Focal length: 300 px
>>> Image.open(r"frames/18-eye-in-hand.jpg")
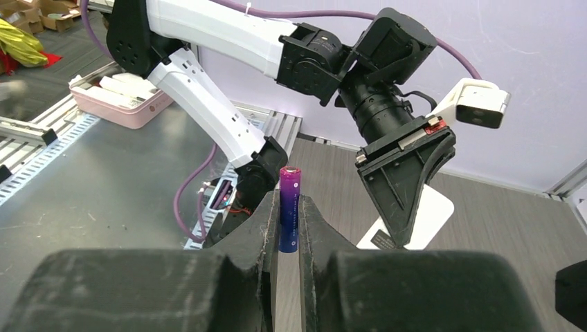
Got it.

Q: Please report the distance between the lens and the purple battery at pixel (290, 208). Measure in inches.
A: 5.7 in from the camera.
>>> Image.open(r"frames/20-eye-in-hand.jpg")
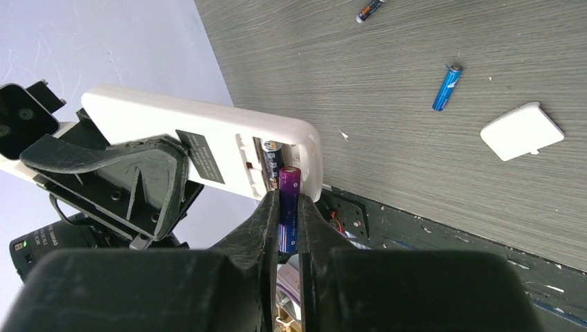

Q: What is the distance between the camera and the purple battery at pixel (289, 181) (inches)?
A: The purple battery at pixel (289, 181) sits about 5.2 in away.
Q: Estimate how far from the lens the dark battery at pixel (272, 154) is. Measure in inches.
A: Maybe 5.3 in.
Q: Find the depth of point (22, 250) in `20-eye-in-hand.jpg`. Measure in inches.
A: Its depth is about 9.2 in.
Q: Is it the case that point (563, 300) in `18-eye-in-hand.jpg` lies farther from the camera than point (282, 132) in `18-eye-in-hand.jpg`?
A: no
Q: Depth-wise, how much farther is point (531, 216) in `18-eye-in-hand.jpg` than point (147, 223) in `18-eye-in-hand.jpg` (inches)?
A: Around 6.0 in deeper.
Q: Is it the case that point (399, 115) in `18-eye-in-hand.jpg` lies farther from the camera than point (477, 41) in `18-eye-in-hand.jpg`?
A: no
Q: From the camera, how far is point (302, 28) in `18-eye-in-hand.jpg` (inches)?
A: Close to 14.3 in.
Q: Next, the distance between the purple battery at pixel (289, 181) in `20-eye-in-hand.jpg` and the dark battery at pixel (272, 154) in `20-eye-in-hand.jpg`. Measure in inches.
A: About 0.6 in apart.
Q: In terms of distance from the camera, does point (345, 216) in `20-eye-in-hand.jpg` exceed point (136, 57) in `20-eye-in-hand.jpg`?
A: no
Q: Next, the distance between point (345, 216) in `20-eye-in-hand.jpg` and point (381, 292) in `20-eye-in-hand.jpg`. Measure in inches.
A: Just about 18.6 in.
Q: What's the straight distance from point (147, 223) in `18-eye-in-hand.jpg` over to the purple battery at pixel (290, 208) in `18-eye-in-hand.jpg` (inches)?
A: Around 19.2 in, point to point.
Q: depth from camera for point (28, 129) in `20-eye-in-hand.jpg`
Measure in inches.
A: Maybe 8.4 in.
